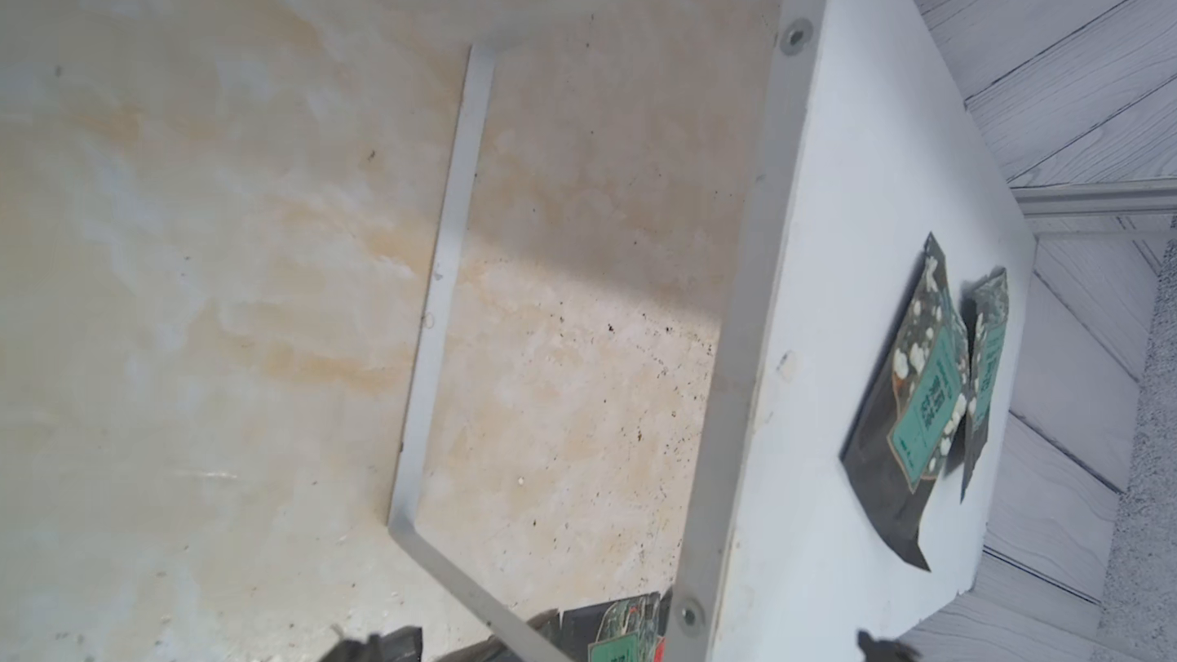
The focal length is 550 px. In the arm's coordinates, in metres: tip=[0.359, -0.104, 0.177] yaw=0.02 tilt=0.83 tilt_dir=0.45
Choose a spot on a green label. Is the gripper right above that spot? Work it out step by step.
Green label: pixel (920, 430)
Spot straight below the gripper: (299, 440)
Offset right in the picture ≈ 0.147 m
Offset up in the picture ≈ 0.008 m
Picture right, in the arm's axes = (cos(yaw), sin(yaw)) = (cos(0.02), sin(0.02)) = (1.000, 0.020)
Picture up, in the arm's axes = (-sin(yaw), cos(yaw)) = (-0.020, 1.000)
Move = offset right × picture right + offset up × picture up = 0.147 × (1.000, 0.020) + 0.008 × (-0.020, 1.000) = (0.147, 0.011) m
Goal = tip + move = (0.359, -0.104) + (0.147, 0.011) = (0.506, -0.093) m
Distance to move = √(0.147² + 0.011²) = 0.147 m
Lined up (within 0.02 m)? 0.147 ≥ 0.02, so no
